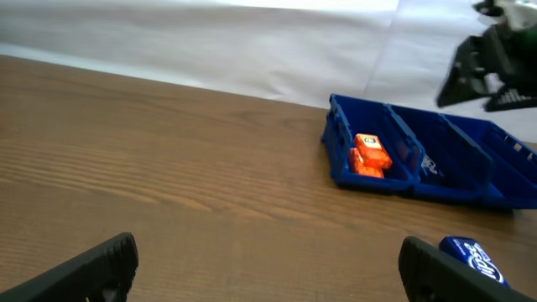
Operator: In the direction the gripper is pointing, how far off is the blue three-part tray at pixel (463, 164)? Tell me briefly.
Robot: The blue three-part tray at pixel (463, 164): 0.297 metres.
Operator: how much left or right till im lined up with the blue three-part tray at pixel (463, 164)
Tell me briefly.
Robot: 0.279 metres to the right, roughly.
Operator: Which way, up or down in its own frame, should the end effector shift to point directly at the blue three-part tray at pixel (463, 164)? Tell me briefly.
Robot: It's down in the gripper's frame.
